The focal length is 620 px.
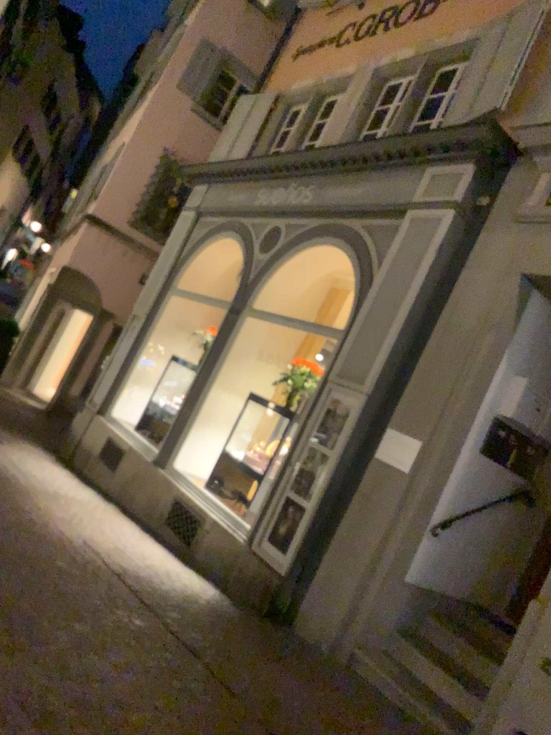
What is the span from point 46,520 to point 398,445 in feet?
9.39

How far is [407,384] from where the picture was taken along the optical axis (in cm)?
499

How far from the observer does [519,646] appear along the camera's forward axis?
352 cm

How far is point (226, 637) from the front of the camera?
4.06 meters

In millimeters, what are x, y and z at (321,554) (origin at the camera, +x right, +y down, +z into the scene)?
(371, 1547, 4918)

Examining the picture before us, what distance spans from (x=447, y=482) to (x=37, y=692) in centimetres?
315

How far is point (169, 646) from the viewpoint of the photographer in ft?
11.5

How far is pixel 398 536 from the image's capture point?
14.7 ft

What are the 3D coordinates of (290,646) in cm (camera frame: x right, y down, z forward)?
(11, 207, 447)

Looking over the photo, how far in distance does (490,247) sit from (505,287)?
0.42m

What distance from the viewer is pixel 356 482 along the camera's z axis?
494cm

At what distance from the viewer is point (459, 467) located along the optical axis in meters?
4.69

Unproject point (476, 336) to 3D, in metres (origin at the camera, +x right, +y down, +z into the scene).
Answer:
(1.51, -0.18, 4.63)

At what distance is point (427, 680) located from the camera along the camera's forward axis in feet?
13.5

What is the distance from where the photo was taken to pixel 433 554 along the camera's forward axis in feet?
15.5

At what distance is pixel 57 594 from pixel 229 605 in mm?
1761
